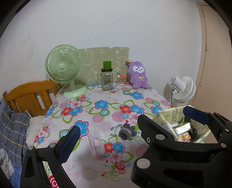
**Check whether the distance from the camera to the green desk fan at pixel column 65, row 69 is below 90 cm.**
yes

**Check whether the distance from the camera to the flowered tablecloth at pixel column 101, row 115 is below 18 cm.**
no

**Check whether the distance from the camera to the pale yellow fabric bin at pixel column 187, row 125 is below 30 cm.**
yes

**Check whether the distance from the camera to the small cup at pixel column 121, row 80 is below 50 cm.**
no

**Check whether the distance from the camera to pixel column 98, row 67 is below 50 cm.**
no

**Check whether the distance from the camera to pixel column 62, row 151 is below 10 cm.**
yes

